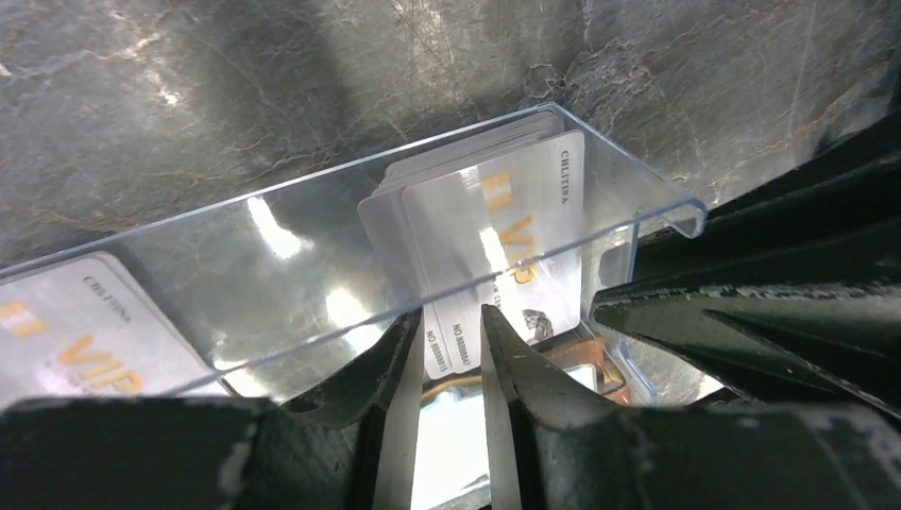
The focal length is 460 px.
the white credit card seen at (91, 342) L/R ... Left
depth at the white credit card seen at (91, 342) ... 137 millimeters
